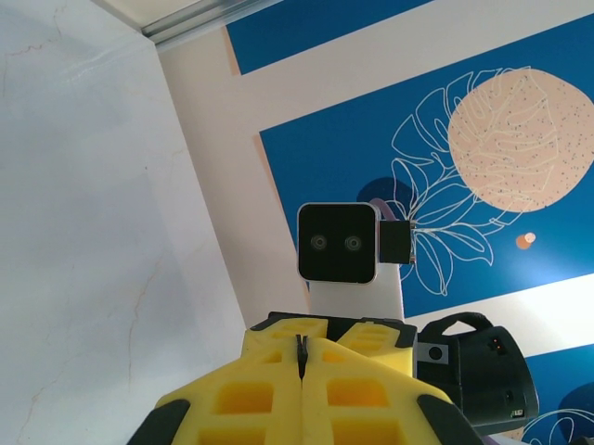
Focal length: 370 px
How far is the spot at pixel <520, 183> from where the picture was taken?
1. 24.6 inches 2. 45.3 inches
1
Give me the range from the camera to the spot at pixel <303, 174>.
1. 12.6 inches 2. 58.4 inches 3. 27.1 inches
3
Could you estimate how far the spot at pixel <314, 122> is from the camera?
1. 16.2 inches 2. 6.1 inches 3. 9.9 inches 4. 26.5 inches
4
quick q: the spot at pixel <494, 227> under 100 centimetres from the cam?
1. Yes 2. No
1
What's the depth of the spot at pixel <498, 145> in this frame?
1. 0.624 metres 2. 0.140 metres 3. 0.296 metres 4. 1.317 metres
1
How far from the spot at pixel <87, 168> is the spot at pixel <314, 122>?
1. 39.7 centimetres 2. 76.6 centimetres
1
